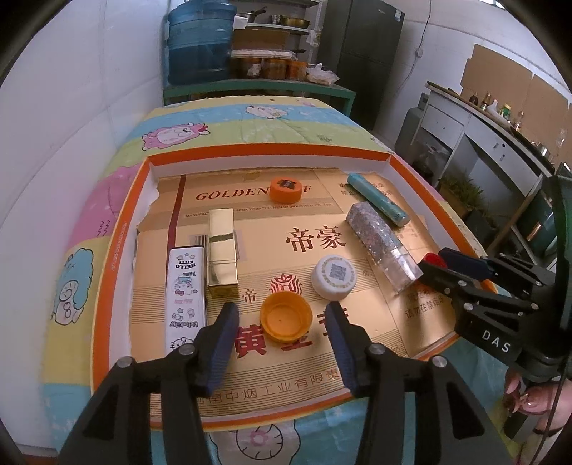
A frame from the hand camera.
Is it correct to say that the shut orange cap at (285, 190) sits farther from the camera than the orange bottle cap at (286, 317)? -> Yes.
With columns numbered from the left edge, is the column shift that would bring the orange-rimmed tray at (118, 250) to the centre positive or negative? -> Positive.
Pushing the orange-rimmed tray at (118, 250) leftward: does that bring it nearer the image centre? -> No.
